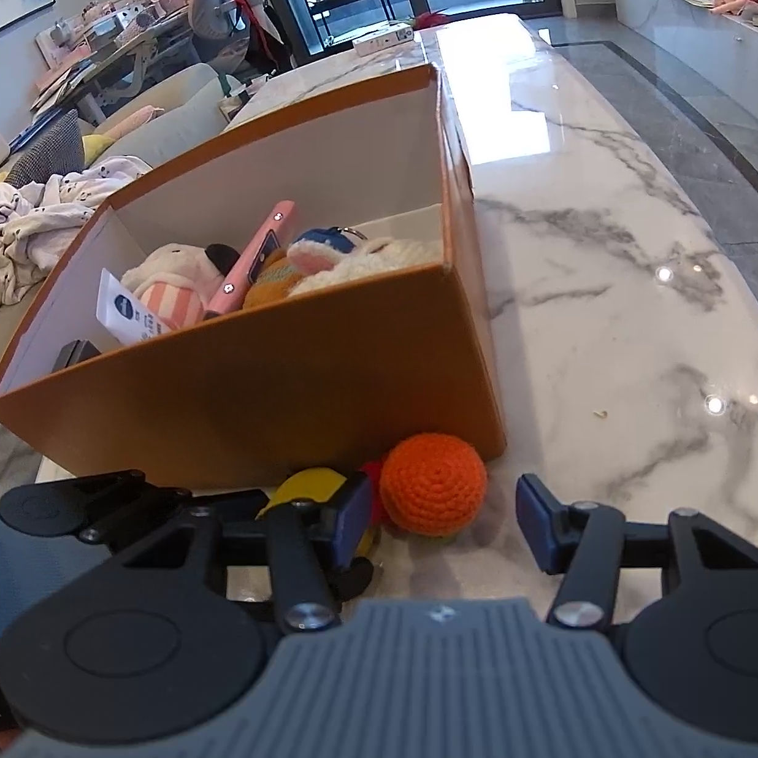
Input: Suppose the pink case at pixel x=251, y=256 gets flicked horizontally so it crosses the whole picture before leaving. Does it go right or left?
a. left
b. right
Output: b
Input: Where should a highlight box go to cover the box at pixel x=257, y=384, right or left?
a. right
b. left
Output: b
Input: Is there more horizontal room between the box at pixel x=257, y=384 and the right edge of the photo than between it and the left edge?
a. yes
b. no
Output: a
